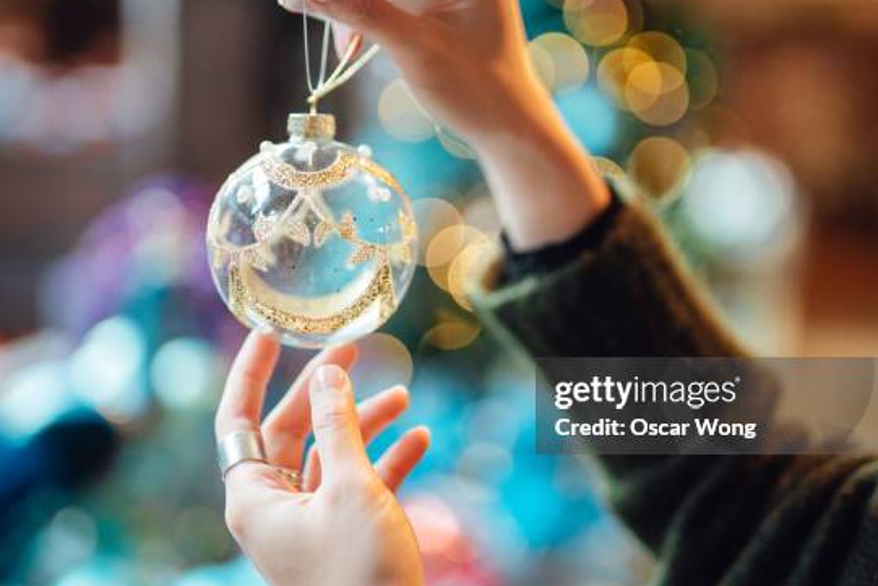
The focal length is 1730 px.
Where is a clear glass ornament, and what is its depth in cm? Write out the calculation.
Pixel: (312, 239)
Opposite edges: (292, 114), (328, 344)
Apparent size = √((328 − 292)² + (344 − 114)²) = 233 px
Actual size ≈ 8.9 cm
Distance from the camera = focal length × actual size / apparent size = 1730 × 8.9 / 233 = 66.1 cm
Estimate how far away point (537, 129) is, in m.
0.792
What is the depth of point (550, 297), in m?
0.822
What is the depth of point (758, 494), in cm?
83.8
